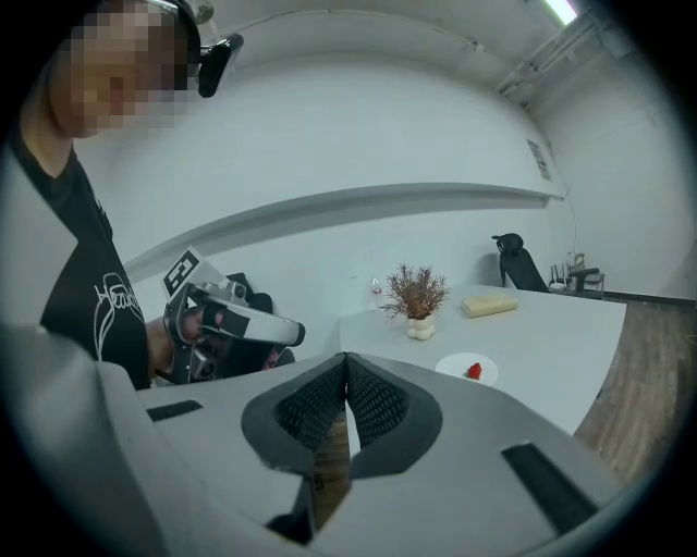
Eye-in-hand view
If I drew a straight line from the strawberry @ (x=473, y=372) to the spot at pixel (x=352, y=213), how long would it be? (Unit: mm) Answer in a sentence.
The real-world distance between the strawberry @ (x=473, y=372) and the spot at pixel (x=352, y=213) is approximately 959 millimetres.
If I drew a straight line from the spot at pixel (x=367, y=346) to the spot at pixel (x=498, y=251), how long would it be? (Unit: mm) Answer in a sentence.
The real-world distance between the spot at pixel (x=367, y=346) and the spot at pixel (x=498, y=251) is approximately 1406 millimetres.
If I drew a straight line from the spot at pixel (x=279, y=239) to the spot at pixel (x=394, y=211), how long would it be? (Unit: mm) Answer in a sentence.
The real-world distance between the spot at pixel (x=279, y=239) and the spot at pixel (x=394, y=211) is approximately 753 millimetres.
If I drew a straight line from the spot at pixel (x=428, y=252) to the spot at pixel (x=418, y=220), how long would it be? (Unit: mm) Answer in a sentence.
The real-world distance between the spot at pixel (x=428, y=252) and the spot at pixel (x=418, y=220) is approximately 231 millimetres.
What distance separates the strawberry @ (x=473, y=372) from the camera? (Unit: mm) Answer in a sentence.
From the viewpoint of this photo, the strawberry @ (x=473, y=372) is 289 millimetres away.
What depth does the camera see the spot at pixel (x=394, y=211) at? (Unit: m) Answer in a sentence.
Along the camera's viewing axis, the spot at pixel (x=394, y=211) is 1.012 metres out.
